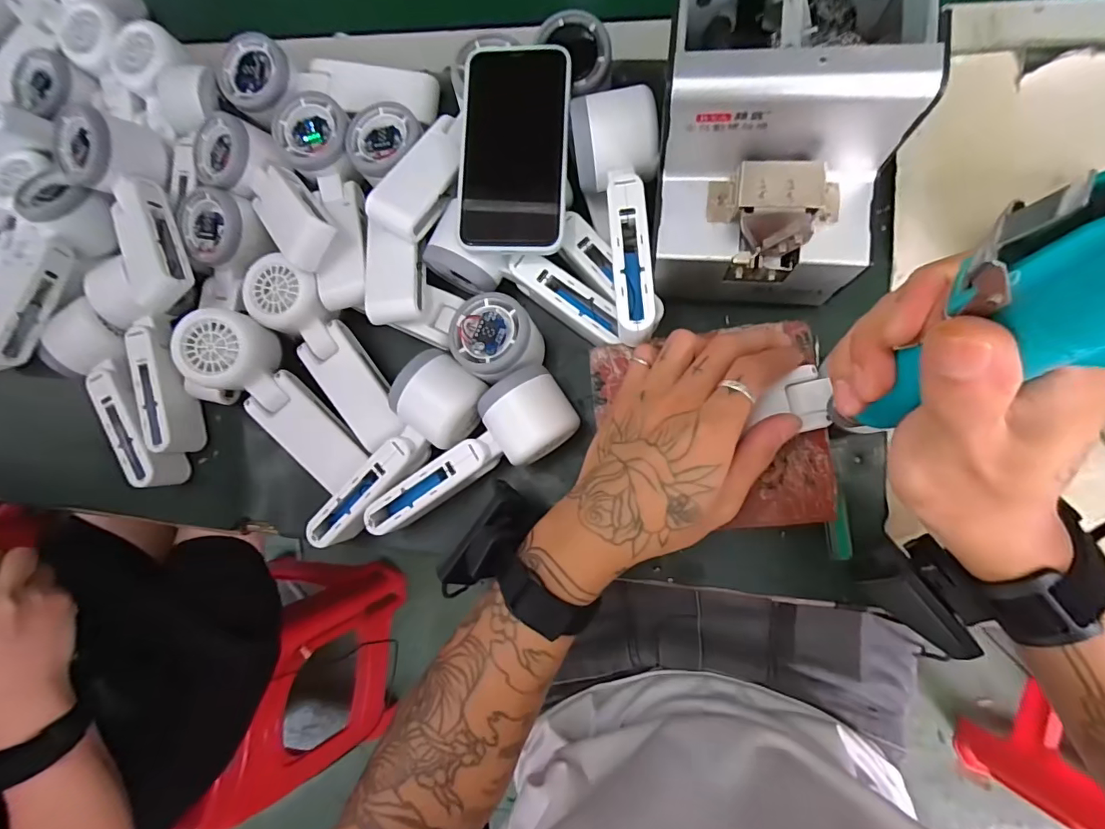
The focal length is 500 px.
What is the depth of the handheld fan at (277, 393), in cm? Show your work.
Edge pixels: (180, 318), (364, 461)
Real size ~ 17.5 cm
Apparent size = sqrt((364 - 180)**2 + (461 - 318)**2) = 233 px
Distance from the camera = focal length * real size / apparent size = 500 * 17.5 / 233 = 37.6 cm
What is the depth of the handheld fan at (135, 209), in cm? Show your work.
Edge pixels: (70, 104), (179, 301)
Real size ~ 17.8 cm
Apparent size = sqrt((179 - 70)**2 + (301 - 104)**2) = 225 px
Distance from the camera = focal length * real size / apparent size = 500 * 17.8 / 225 = 39.6 cm
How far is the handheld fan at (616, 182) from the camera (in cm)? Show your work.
Edge pixels: (611, 90), (638, 342)
Real size ~ 16.6 cm
Apparent size = sqrt((638 - 611)**2 + (342 - 90)**2) = 253 px
Distance from the camera = focal length * real size / apparent size = 500 * 16.6 / 253 = 32.8 cm
